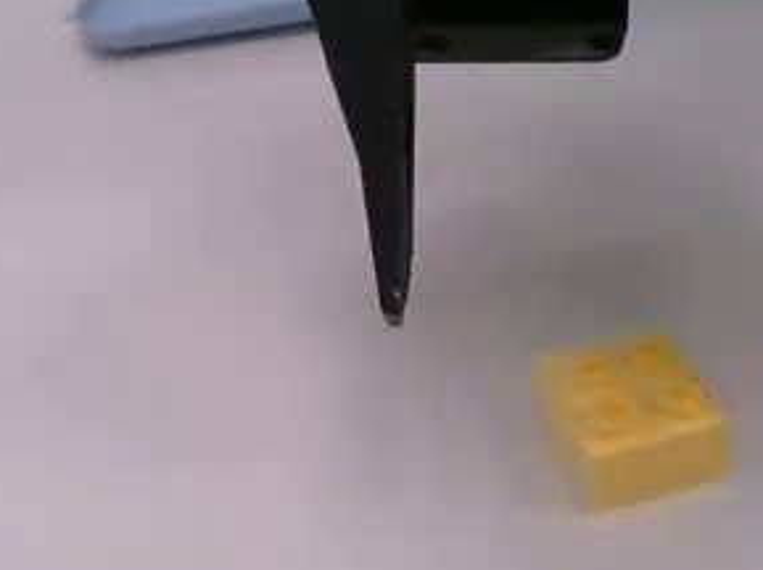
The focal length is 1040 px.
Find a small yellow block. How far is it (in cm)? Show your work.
Location: (632, 418)
Opposite edges: (555, 439), (708, 397)
Apparent size = sqrt((708 - 555)**2 + (439 - 397)**2) = 159 px
True size ~ 3.5 cm
Depth = focal length * true size / apparent size = 1040 * 3.5 / 159 = 22.9 cm
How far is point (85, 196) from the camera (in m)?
0.397
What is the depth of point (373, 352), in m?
0.297
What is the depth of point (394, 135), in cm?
20.3
